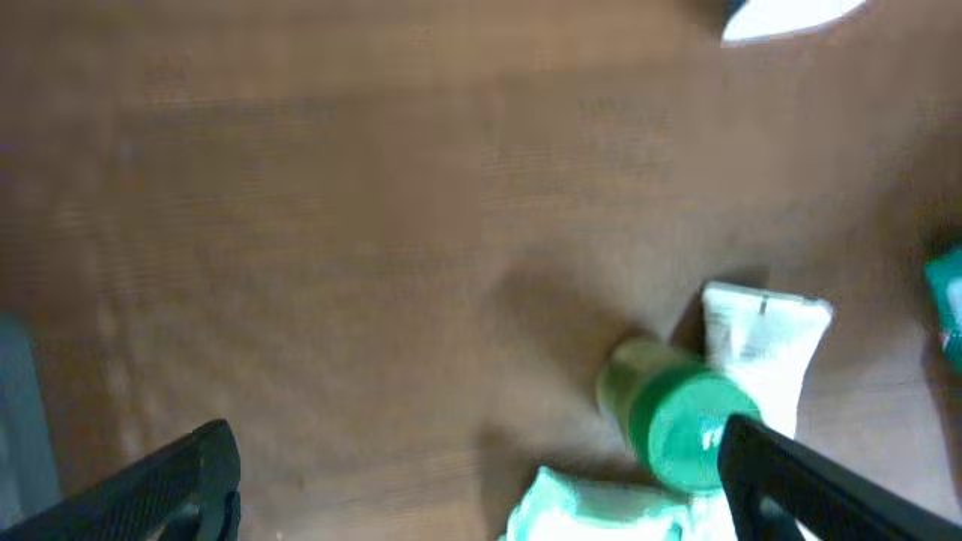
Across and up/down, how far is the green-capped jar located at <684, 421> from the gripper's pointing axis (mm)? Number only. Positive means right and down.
[105, 109]
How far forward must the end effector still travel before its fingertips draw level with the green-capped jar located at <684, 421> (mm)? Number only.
121
